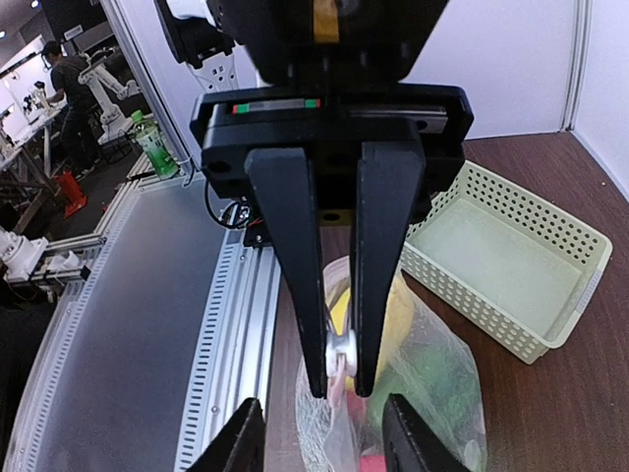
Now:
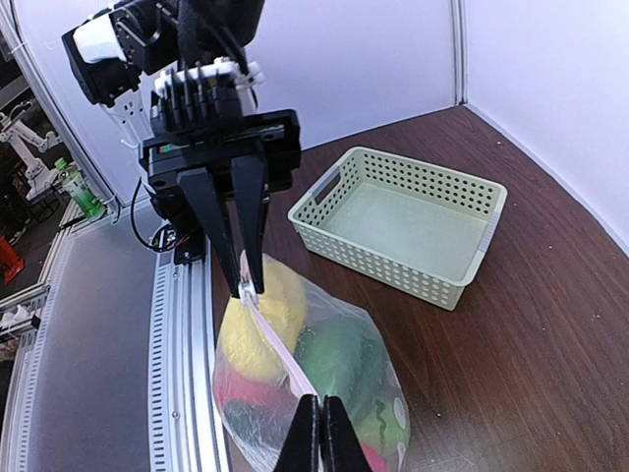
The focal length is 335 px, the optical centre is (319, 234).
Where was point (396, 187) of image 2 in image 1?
[496, 212]
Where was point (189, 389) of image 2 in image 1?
[235, 386]
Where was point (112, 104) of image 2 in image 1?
[199, 66]
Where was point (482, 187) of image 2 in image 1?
[587, 235]
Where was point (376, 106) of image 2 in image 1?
[483, 115]
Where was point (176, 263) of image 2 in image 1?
[245, 244]
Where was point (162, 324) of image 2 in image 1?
[219, 308]
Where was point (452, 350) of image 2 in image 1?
[519, 408]
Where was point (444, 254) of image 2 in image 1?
[533, 299]
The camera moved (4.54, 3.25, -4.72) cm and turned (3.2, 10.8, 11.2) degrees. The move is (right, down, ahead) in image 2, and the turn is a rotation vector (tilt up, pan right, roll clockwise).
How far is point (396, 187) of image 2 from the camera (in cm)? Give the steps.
In image 1: (496, 212)
Lens distortion: too large to triangulate
Depth ≈ 61.2 cm
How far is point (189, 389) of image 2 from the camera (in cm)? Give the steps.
In image 1: (235, 386)
Lens distortion: too large to triangulate
Depth ≈ 43.7 cm
